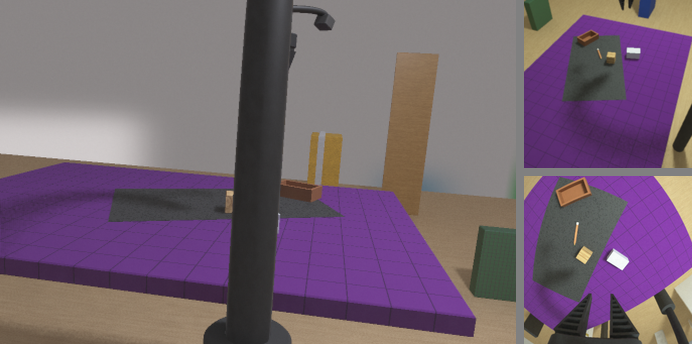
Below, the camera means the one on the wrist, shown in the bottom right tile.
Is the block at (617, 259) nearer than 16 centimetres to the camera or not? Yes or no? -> no
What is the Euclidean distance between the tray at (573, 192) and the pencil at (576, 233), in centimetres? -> 15.6 centimetres
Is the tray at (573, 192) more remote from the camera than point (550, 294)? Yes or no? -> no
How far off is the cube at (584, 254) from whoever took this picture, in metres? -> 0.380 metres
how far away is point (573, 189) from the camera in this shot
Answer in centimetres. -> 32.8 centimetres
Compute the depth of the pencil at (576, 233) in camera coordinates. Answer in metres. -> 0.385 metres
